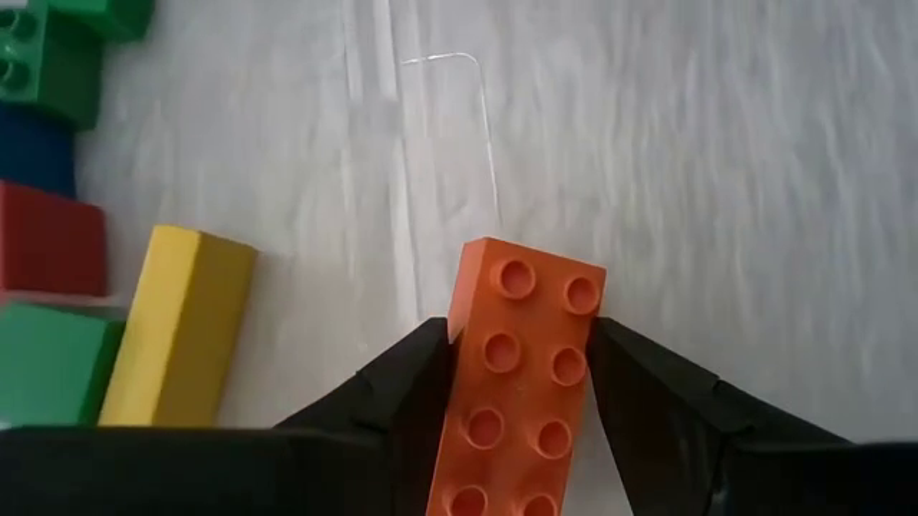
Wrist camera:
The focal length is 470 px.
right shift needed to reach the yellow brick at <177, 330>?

no

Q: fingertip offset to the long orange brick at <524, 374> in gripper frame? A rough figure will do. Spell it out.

right by zero centimetres, down by zero centimetres and back by one centimetre

